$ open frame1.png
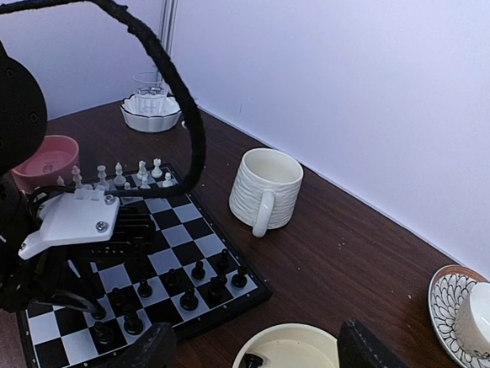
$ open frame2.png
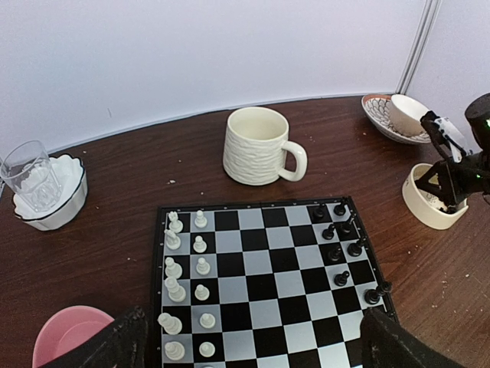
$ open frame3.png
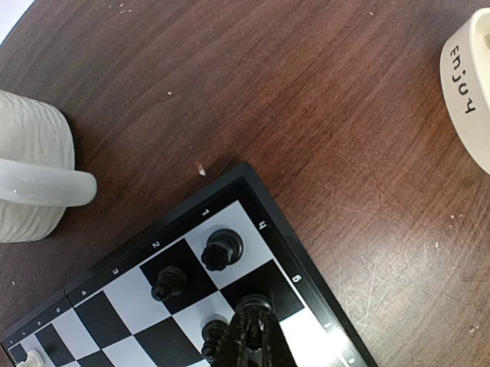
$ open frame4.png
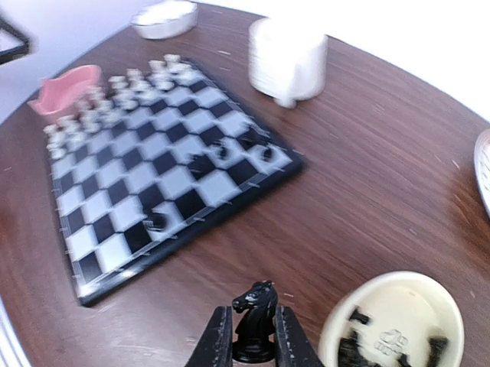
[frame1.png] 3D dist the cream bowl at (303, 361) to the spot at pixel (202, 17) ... 76.1 cm
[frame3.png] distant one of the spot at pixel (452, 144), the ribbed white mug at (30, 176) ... the spot at pixel (452, 144)
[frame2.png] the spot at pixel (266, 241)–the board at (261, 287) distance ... 6.3 cm
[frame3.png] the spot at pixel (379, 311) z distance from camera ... 13.3 cm
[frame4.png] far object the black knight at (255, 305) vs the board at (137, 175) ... the board
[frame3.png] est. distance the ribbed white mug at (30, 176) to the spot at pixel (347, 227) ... 15.6 cm
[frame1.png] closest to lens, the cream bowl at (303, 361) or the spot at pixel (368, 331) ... the spot at pixel (368, 331)
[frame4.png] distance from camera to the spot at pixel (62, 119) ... 32.0 cm
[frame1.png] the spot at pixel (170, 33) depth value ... 74.2 cm
